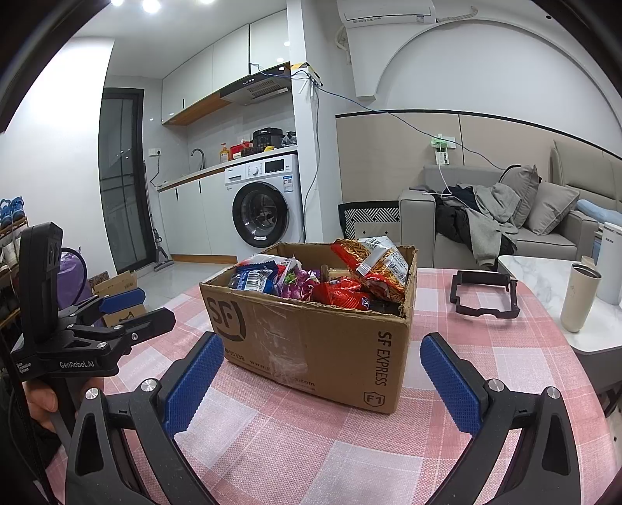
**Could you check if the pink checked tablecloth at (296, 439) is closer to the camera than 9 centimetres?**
no

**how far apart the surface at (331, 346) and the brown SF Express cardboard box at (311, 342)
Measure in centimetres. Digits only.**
1.6

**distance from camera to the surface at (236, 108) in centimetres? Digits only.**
191.8

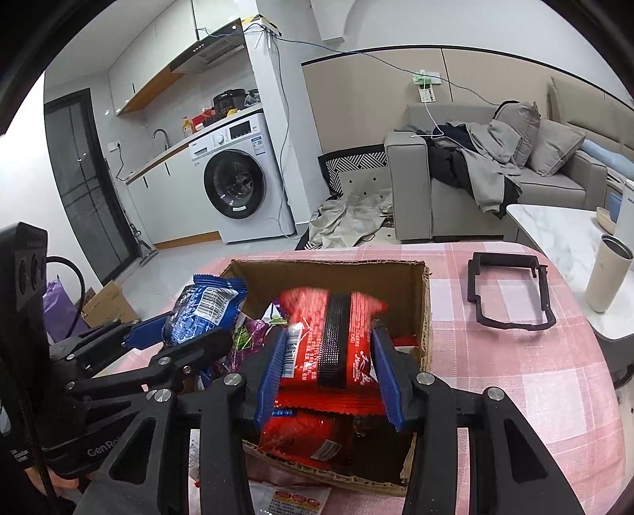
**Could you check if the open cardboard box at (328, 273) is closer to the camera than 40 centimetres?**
yes

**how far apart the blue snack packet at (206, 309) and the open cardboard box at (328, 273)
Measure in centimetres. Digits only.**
10.1

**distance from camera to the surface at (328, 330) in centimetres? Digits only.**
11.1

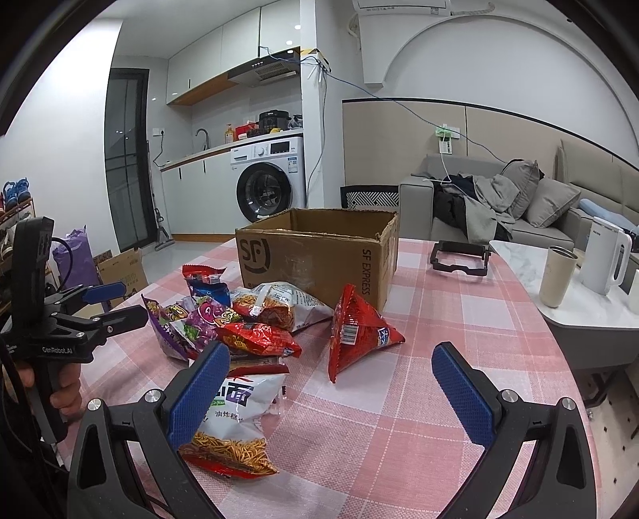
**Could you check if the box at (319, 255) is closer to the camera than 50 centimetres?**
yes

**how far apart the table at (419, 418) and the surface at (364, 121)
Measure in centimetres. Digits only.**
226.2

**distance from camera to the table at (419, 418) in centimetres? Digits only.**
16.1

